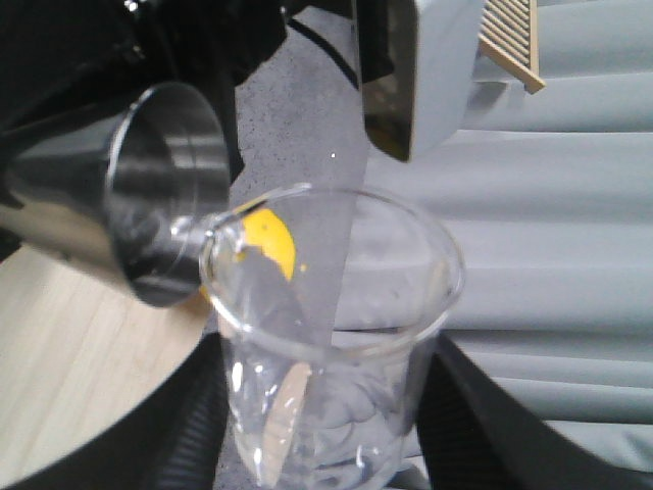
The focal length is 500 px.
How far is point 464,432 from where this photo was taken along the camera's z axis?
0.085 metres

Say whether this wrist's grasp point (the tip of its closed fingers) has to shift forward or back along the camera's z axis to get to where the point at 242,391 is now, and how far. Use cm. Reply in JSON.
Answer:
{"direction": "back", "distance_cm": 1.9}

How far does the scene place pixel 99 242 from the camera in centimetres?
11.6

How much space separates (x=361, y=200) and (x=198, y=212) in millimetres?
66

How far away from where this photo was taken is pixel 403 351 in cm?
8.8

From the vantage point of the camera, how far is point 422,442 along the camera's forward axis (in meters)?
0.112

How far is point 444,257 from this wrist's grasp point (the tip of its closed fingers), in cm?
3.8

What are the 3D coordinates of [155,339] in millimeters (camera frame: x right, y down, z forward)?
(-110, 67, 318)

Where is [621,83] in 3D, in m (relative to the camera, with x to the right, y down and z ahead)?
(0.443, -0.229, 0.766)

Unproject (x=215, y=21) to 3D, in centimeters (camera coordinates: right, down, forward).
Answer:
(-2.8, -5.2, 12.4)

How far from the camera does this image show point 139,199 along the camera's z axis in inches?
5.27

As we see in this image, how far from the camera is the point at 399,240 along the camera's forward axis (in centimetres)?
11.6

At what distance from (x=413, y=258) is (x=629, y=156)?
70.5cm

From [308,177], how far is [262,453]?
52.0 cm

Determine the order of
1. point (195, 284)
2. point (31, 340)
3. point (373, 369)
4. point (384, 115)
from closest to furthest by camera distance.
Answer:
point (373, 369), point (384, 115), point (195, 284), point (31, 340)

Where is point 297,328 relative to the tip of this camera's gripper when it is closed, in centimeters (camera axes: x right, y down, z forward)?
(-0.9, -0.9, 0.5)

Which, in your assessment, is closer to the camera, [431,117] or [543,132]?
[431,117]

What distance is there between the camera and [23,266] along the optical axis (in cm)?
23.2

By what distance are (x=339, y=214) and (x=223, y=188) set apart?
57 millimetres

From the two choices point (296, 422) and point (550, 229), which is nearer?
point (296, 422)

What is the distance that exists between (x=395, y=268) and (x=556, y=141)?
2.322 feet

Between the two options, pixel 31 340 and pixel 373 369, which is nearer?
pixel 373 369

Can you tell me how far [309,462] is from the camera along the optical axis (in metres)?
0.093

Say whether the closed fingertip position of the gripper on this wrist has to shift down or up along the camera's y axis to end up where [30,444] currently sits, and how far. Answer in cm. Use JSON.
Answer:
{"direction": "down", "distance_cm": 6.7}

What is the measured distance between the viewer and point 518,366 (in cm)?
58.9

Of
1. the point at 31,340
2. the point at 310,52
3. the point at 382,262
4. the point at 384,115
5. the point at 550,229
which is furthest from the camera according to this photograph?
the point at 550,229

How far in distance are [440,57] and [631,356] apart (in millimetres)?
614
